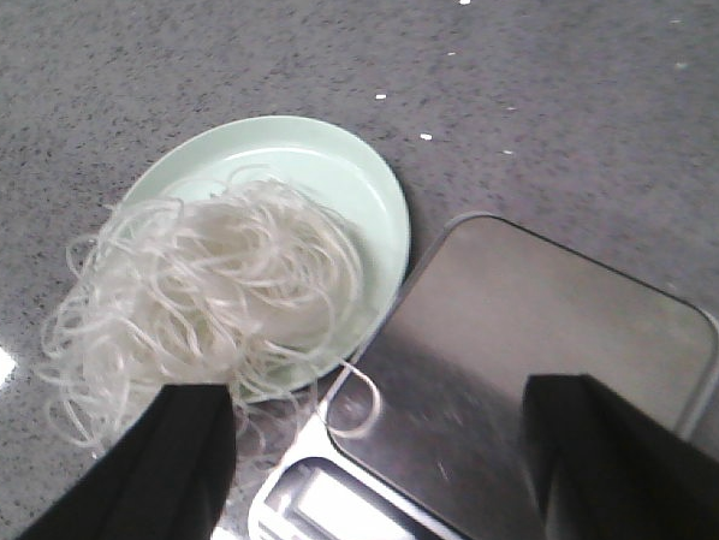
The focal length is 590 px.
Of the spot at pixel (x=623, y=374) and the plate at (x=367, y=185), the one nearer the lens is the spot at pixel (x=623, y=374).
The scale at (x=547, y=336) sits 27.5cm from the camera.
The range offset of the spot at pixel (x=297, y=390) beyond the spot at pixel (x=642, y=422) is 22.9cm.
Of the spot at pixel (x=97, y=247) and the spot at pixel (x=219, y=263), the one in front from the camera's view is the spot at pixel (x=219, y=263).
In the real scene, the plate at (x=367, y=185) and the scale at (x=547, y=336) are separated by 14.3cm, point to point.
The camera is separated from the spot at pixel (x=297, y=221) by 30.2cm.
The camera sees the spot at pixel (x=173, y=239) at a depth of 27.8cm.
